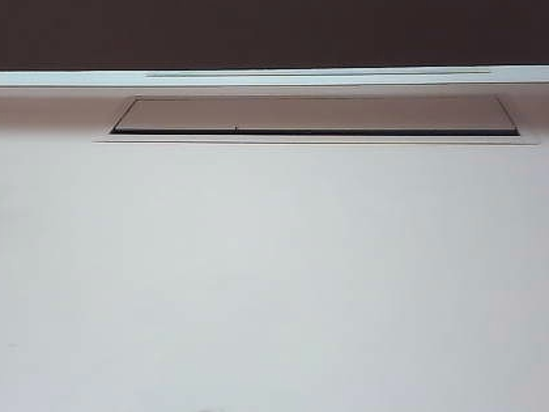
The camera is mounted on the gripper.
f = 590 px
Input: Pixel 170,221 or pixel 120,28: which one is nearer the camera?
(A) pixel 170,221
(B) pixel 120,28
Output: A
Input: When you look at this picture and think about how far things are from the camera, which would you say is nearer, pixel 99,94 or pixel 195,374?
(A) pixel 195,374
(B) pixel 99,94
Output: A
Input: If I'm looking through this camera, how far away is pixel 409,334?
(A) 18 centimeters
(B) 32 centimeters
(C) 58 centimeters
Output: B
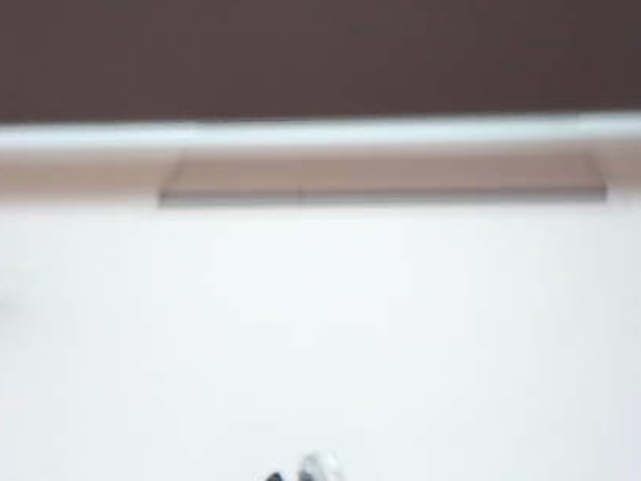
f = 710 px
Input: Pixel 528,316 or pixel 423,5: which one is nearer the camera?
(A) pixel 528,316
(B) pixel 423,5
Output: A
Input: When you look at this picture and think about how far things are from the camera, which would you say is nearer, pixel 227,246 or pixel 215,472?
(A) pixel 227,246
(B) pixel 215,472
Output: B
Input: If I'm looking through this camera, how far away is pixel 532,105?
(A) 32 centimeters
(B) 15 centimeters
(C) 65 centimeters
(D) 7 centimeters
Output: C
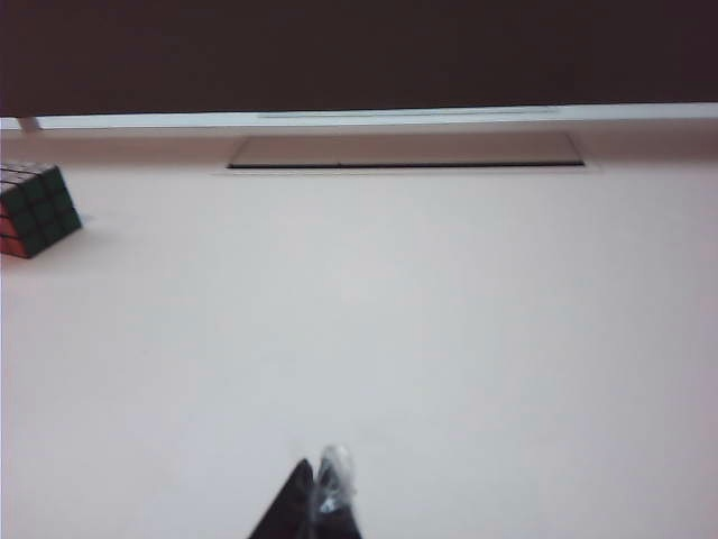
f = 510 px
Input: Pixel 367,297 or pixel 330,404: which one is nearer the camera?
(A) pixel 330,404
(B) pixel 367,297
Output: A
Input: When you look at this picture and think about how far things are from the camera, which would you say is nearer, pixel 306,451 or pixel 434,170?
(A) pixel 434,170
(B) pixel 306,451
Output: B
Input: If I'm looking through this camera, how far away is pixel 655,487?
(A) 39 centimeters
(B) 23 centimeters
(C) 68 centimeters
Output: B
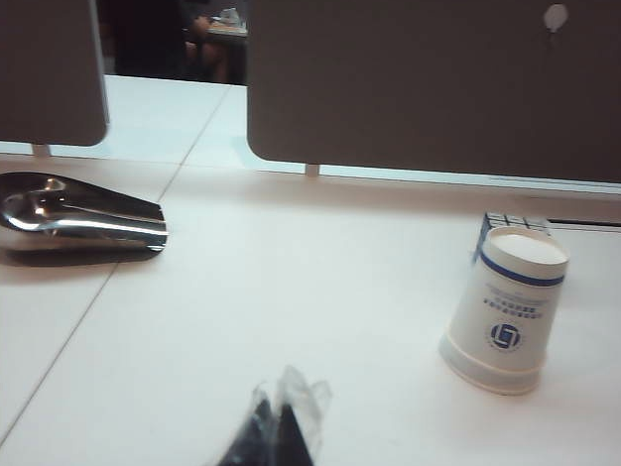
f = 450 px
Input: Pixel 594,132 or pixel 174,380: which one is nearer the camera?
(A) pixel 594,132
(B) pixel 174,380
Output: B
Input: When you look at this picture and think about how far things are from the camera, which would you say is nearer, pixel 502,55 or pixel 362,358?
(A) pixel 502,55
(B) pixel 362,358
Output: B
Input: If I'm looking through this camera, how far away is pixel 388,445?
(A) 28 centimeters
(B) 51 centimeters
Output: A
